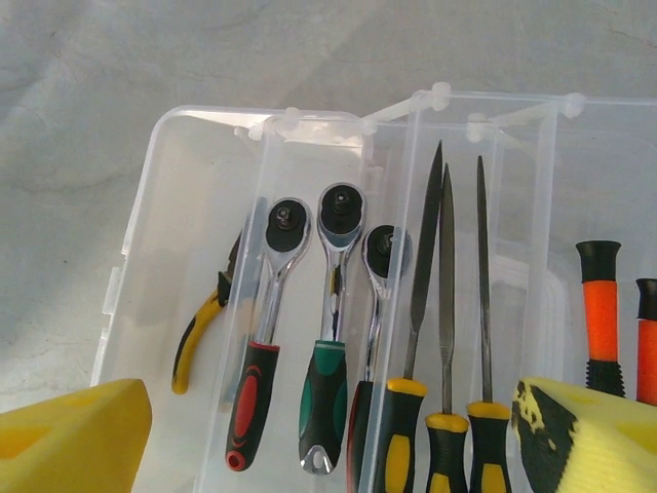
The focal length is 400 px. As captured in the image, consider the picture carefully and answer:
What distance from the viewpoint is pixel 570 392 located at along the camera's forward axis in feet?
0.27

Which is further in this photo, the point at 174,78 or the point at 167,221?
the point at 174,78

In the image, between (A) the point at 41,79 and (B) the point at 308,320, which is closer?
(B) the point at 308,320

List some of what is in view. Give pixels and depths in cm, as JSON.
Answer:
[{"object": "case", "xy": [133, 236], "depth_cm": 26.9}]

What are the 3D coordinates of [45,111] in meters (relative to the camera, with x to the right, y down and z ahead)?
(-0.279, -0.137, 0.401)

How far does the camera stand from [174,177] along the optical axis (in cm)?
30.1

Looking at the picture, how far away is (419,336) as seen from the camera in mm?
184

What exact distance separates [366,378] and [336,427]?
2.9 cm

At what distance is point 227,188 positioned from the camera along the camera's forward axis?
1.112ft

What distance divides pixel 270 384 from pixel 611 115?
0.21 meters

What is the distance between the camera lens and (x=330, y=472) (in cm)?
20.4

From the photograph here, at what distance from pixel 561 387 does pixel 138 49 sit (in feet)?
1.46

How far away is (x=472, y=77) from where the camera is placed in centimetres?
31.8

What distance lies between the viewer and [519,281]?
11.06 inches

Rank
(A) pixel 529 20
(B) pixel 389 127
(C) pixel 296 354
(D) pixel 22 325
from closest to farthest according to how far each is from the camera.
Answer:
(B) pixel 389 127 → (C) pixel 296 354 → (A) pixel 529 20 → (D) pixel 22 325

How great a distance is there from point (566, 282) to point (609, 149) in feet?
0.34

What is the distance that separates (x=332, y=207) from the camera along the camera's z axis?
22.4 cm

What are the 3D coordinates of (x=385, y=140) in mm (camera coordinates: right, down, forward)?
(35, -62, 231)
